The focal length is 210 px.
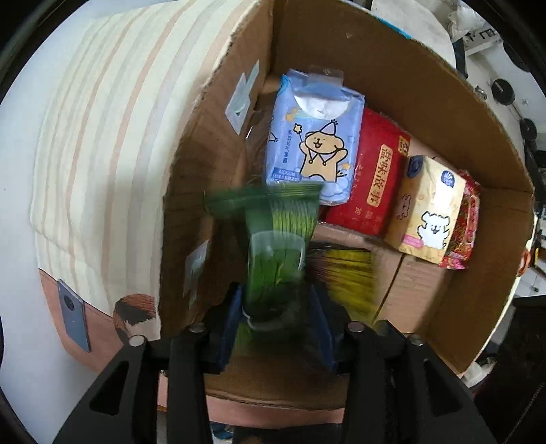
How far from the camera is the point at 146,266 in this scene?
0.205m

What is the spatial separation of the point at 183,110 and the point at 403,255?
284mm

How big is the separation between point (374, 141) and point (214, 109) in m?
0.141

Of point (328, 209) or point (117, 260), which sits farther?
point (117, 260)

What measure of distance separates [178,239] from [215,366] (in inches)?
2.61

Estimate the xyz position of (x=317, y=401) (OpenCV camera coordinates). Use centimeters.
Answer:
(3.2, 12.6, 11.7)

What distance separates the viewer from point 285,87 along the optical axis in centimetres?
12.8

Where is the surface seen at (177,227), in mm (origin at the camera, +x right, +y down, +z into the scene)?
(-48, -3, 96)

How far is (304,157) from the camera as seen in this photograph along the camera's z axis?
5.79 inches

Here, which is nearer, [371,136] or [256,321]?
[256,321]

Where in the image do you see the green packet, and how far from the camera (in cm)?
(273, 260), 12.8 cm

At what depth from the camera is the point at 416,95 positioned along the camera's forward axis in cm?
11.1

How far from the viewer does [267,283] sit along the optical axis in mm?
129

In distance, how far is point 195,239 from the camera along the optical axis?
128mm

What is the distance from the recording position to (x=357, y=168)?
0.163 m

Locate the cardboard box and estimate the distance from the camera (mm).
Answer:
[375, 68], 104 mm

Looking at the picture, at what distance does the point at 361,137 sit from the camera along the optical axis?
0.156m

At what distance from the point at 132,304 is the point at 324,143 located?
0.282 metres

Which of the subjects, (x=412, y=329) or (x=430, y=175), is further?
(x=412, y=329)
